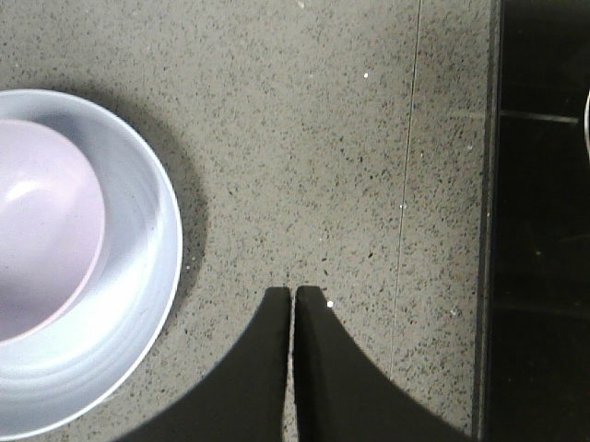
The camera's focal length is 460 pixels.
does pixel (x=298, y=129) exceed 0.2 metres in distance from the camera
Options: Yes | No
Yes
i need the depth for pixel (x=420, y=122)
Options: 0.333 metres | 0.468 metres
0.333 metres
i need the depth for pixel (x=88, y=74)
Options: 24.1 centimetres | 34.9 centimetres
34.9 centimetres
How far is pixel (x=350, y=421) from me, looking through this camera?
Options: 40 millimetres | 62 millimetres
62 millimetres
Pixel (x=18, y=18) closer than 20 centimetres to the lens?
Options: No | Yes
No
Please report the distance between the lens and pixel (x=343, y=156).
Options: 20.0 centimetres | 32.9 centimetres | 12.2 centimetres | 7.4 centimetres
32.9 centimetres
